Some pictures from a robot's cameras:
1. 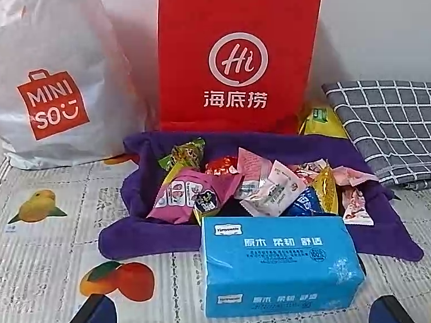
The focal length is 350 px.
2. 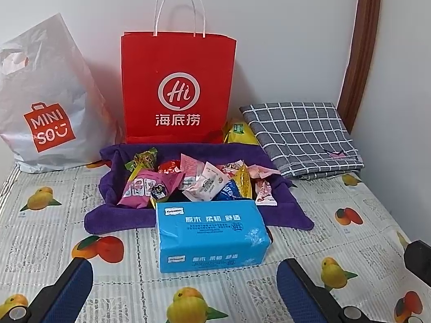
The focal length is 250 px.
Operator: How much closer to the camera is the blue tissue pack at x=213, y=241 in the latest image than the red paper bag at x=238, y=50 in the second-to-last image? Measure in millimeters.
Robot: 132 millimeters
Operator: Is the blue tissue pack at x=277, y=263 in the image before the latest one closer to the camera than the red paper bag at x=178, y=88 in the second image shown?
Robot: yes
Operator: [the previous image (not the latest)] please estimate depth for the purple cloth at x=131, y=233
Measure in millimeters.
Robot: roughly 360 millimeters
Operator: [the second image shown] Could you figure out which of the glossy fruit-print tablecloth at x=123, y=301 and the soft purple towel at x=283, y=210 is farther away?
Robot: the soft purple towel
